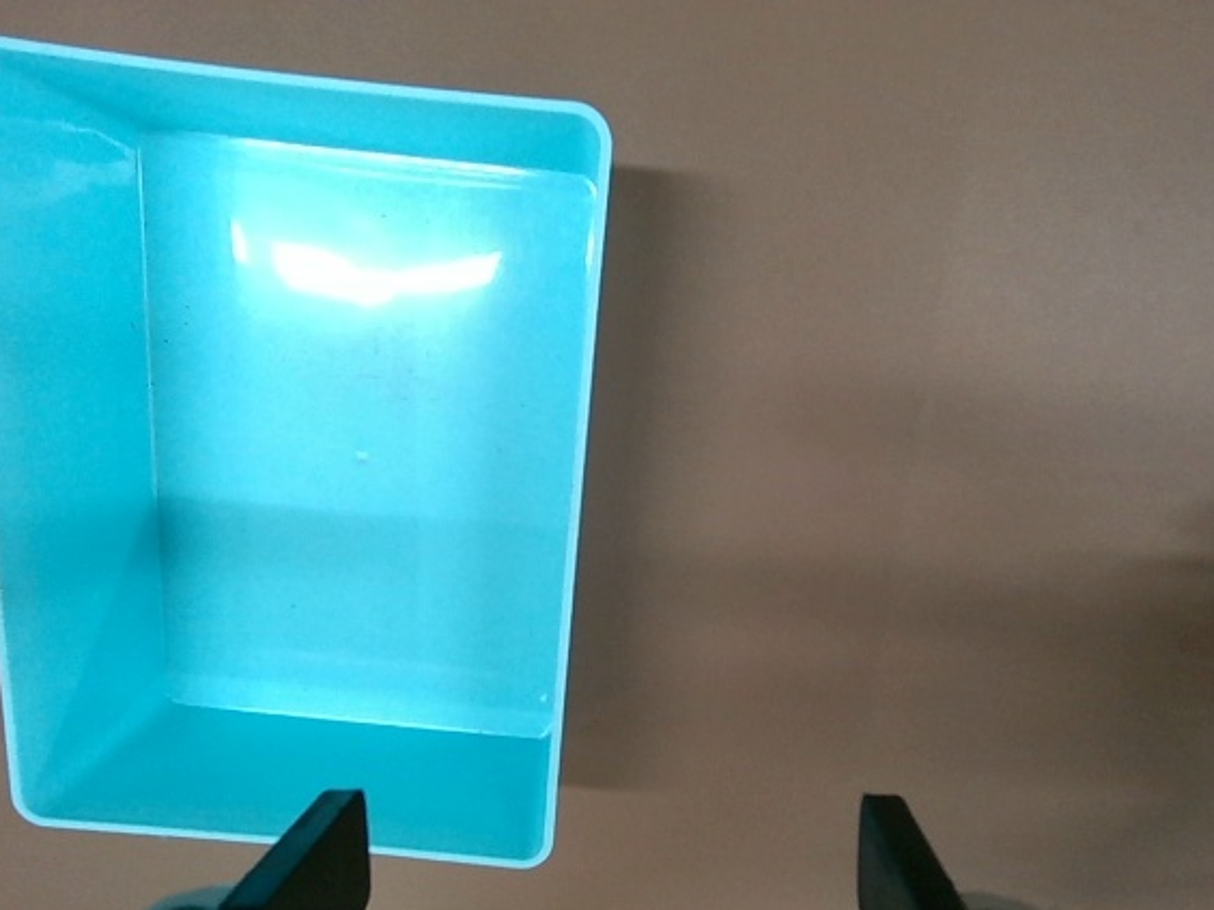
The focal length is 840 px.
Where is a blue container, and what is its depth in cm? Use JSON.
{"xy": [360, 541], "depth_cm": 44.4}
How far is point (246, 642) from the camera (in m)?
0.457
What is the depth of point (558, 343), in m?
0.419
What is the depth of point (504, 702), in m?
0.468
